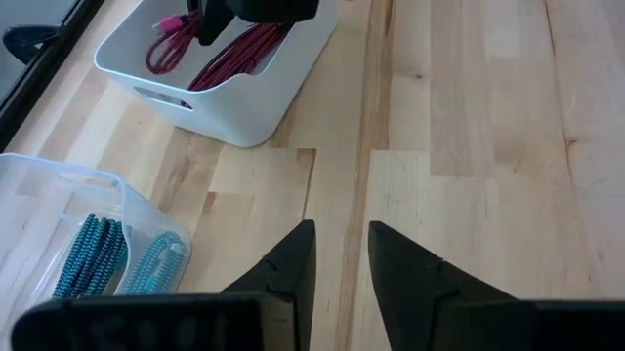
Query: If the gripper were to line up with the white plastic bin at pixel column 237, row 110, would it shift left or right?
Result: left
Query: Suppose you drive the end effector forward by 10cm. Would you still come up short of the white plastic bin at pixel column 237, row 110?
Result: yep
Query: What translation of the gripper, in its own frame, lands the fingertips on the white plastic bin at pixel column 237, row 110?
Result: 6.7cm to the left, 2.4cm up, 13.6cm forward
